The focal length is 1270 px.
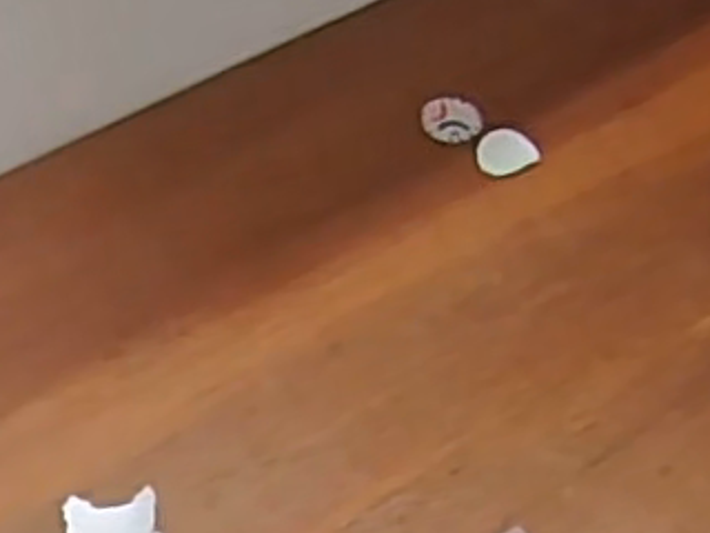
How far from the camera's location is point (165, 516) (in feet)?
2.826

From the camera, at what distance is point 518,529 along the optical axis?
2.844ft

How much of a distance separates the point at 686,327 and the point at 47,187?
53.1 centimetres

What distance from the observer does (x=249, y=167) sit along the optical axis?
1.050m

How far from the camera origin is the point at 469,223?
3.448 ft

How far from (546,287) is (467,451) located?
0.557 ft

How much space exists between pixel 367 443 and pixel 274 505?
0.085m

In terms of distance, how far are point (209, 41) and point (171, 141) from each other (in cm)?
9.8

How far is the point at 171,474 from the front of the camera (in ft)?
2.917

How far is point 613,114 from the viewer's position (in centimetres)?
116.6

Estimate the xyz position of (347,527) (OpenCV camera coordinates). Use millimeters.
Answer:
(-5, 178, 859)

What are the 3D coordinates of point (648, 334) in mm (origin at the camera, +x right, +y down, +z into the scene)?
(232, 54, 997)

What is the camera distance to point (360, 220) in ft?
3.406

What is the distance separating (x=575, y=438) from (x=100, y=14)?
0.505 m

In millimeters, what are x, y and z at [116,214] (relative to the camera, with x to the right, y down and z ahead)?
(-191, -41, 1023)

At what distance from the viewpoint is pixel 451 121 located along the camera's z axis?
3.711 feet

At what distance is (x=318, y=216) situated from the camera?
3.390ft
